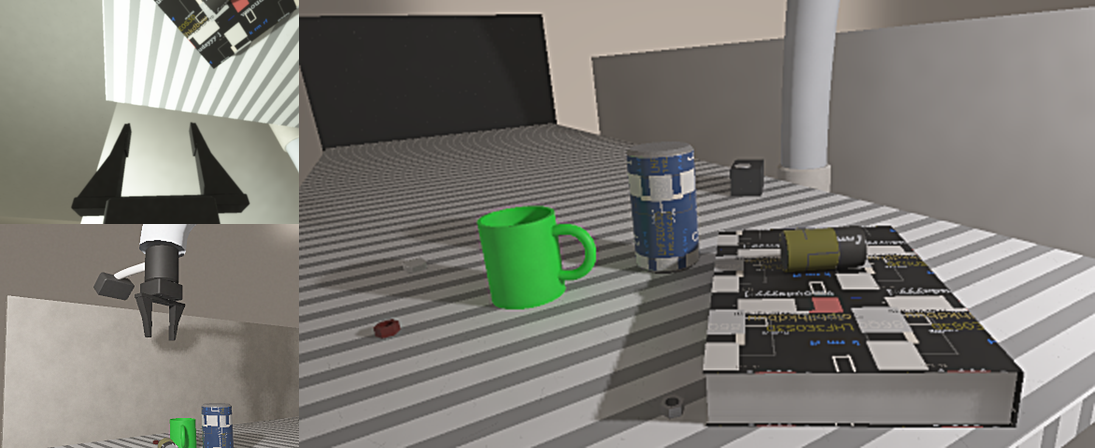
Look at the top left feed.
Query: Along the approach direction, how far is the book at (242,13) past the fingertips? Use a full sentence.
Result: The gripper's remaining advance to be level with the book at (242,13) is 0.201 meters.
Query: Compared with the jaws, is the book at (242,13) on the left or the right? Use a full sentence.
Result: To line up with the book at (242,13), the gripper must shift right.
